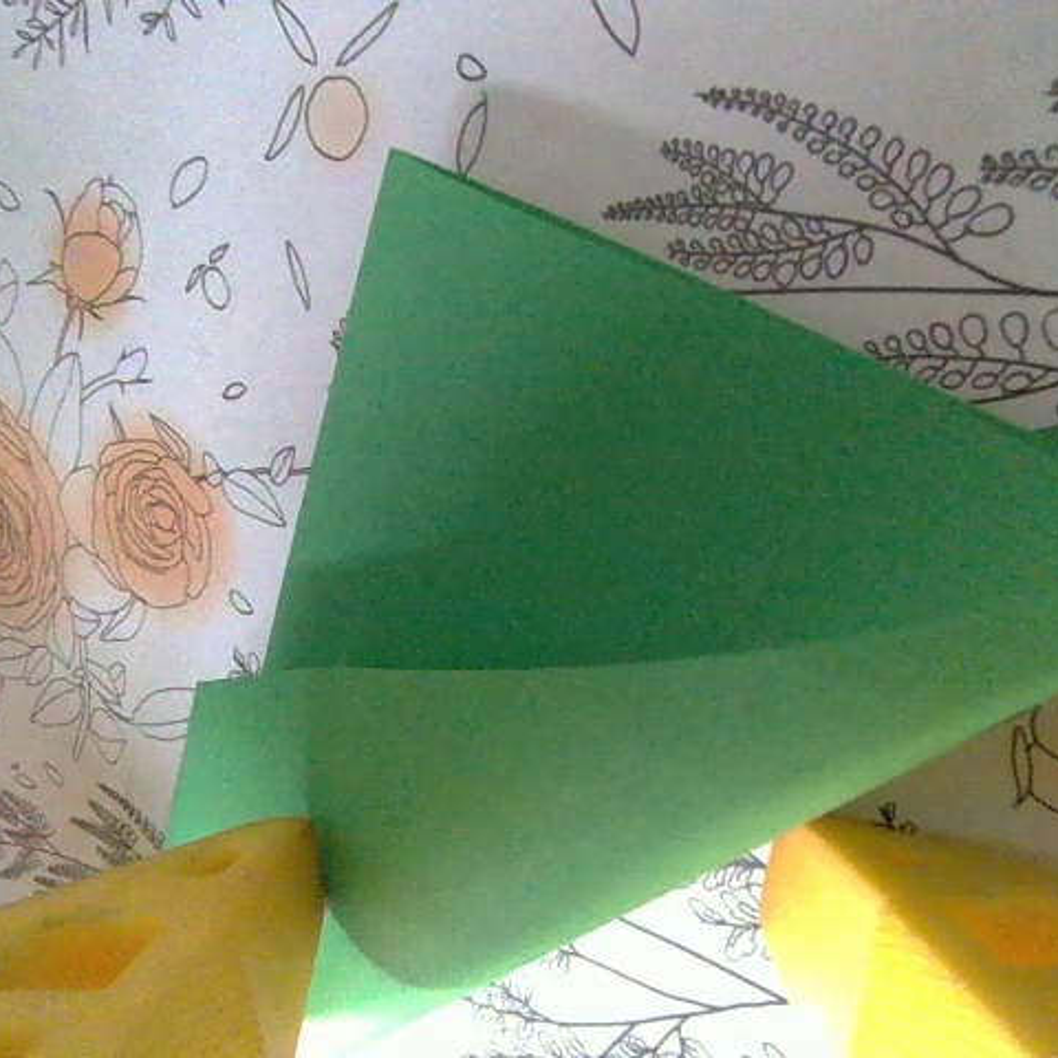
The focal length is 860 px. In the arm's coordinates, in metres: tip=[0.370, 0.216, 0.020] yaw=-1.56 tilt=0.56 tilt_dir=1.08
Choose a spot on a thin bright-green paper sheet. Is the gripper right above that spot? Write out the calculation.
Thin bright-green paper sheet: at (655, 571)
Spot straight below the gripper: (557, 856)
Offset right in the image: about 0.010 m
Offset up in the image: about 0.032 m
Image right, in the arm's axes = (cos(yaw), sin(yaw)) = (cos(-1.56), sin(-1.56)) = (0.011, -1.000)
Image up, in the arm's axes = (-sin(yaw), cos(yaw)) = (1.000, 0.011)
Move = offset right * image right + offset up * image up = 0.010 * (0.011, -1.000) + 0.032 * (1.000, 0.011) = (0.032, -0.010) m
Target = tip + move = (0.370, 0.216) + (0.032, -0.010) = (0.402, 0.206) m
Length of the move = sqrt(0.032^2 + (-0.010)^2) = 0.034 m
Lined up (within 0.02 m)? 0.034 >= 0.02, so no
